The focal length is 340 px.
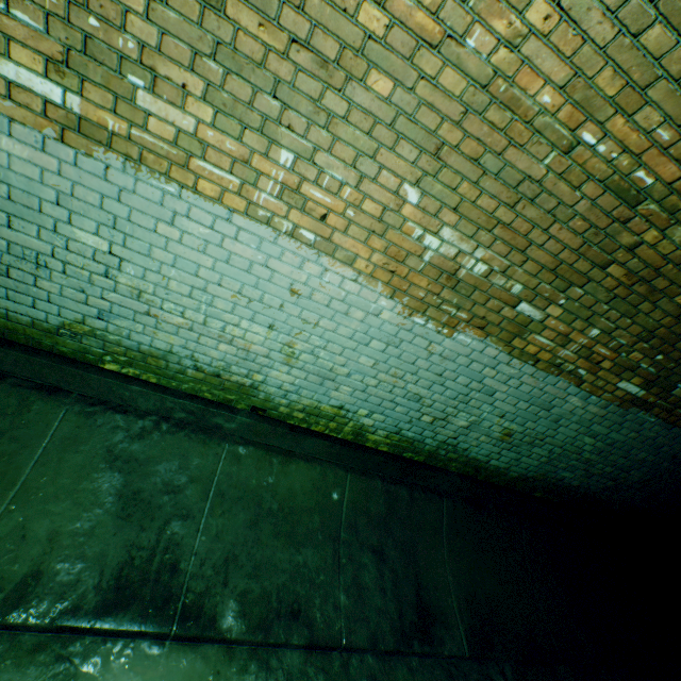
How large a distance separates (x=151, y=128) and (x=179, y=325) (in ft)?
4.22

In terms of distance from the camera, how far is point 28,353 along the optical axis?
254 centimetres

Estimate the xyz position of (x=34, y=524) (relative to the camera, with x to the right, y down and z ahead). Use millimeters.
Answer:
(-2013, 1208, 2240)

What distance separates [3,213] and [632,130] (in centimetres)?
359

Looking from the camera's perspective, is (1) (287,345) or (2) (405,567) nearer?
(1) (287,345)

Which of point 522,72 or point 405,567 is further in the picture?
point 405,567

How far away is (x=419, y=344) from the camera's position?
286 cm

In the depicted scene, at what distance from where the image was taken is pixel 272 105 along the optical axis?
181cm

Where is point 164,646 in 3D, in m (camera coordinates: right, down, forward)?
(-1.15, 1.99, 2.22)

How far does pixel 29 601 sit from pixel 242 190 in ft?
8.96

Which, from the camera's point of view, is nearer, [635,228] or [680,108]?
[680,108]

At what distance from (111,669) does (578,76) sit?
4.10 metres

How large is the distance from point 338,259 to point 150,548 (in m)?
2.47

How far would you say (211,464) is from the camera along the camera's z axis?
2.94 meters

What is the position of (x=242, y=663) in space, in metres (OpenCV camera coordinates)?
(-0.68, 2.22, 2.34)

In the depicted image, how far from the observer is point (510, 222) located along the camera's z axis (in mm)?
2248

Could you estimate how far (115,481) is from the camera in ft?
8.48

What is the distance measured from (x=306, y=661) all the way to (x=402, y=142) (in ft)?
11.8

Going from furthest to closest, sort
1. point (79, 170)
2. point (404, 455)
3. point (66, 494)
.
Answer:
point (404, 455)
point (66, 494)
point (79, 170)

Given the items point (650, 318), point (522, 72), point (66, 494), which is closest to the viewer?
point (522, 72)

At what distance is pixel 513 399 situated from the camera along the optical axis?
3.34 m

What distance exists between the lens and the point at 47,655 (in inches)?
77.0

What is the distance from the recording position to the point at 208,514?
2.76 meters
